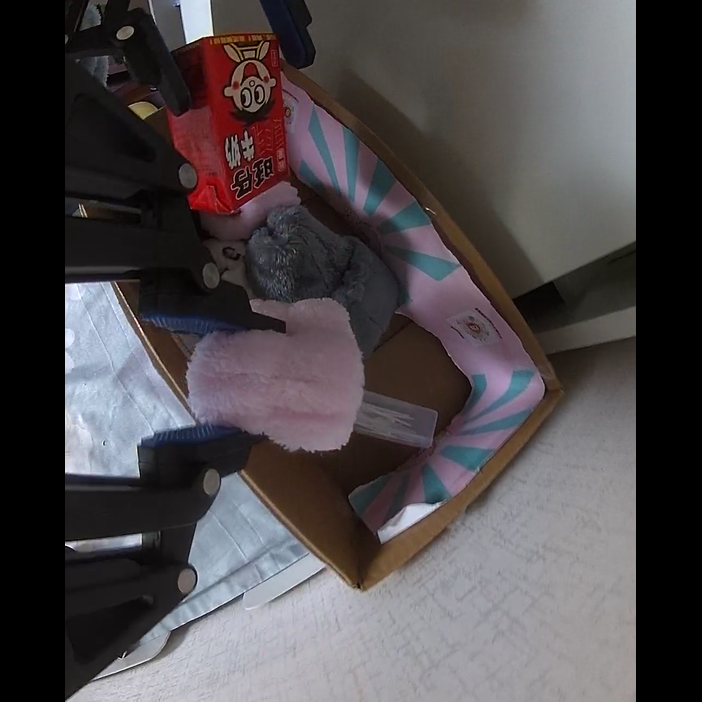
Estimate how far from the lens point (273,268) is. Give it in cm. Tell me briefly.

From the lens, point (273,268) is about 18 cm away.

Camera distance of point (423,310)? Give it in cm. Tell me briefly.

Along the camera's viewing axis, point (423,310) is 22 cm out.

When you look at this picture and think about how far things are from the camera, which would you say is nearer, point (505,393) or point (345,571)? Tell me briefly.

Of point (505,393) and point (345,571), nearest the camera position is point (345,571).

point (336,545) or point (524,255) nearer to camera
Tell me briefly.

The nearer to the camera, of point (336,545) and point (524,255), is point (336,545).

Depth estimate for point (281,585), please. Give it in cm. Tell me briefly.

The range from the camera to point (281,585) is 20 cm.

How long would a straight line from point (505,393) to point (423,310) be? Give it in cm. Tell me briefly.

Between point (505,393) and point (423,310), the distance is 8 cm.

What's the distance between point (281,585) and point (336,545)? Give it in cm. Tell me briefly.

The distance separating point (281,585) and point (336,545) is roughly 10 cm.

